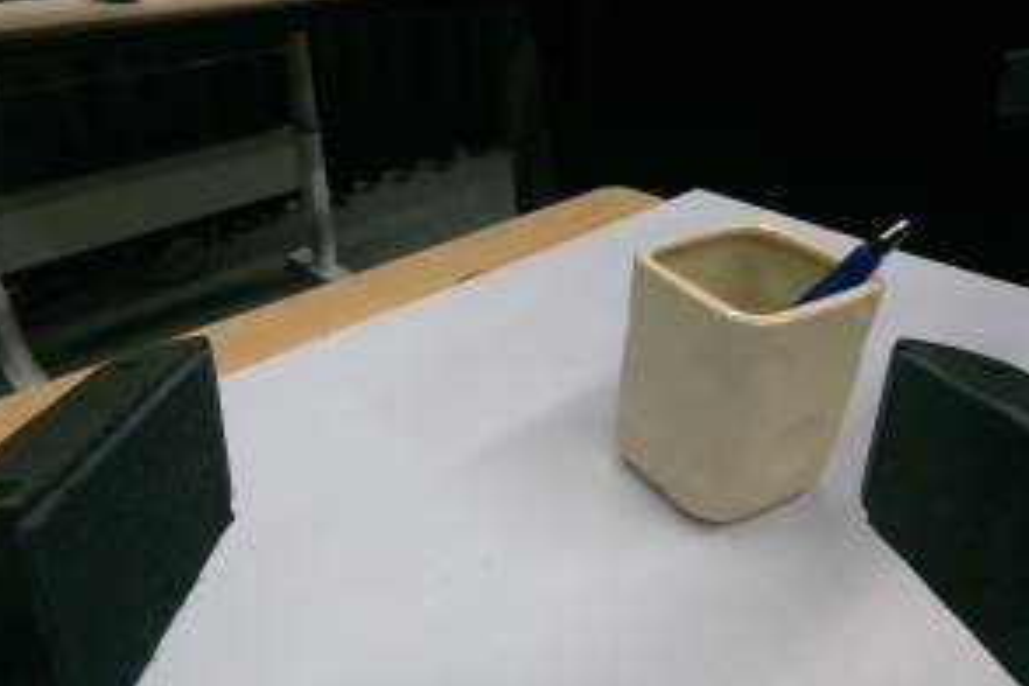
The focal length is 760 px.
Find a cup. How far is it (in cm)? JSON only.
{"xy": [736, 362], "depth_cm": 28.8}
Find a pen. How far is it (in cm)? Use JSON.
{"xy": [862, 260], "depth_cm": 30.6}
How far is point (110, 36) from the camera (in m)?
0.989
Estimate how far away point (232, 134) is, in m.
2.125
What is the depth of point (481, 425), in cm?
40.9
